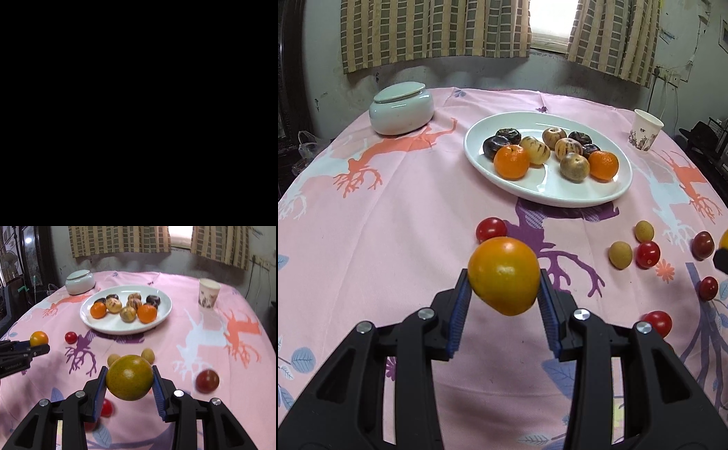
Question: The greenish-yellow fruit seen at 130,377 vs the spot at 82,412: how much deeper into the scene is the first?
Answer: 3.2 centimetres

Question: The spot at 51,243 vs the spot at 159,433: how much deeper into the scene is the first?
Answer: 80.6 centimetres

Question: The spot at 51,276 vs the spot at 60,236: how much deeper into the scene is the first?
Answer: 23.8 centimetres

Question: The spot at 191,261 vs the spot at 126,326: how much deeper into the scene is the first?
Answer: 51.7 centimetres

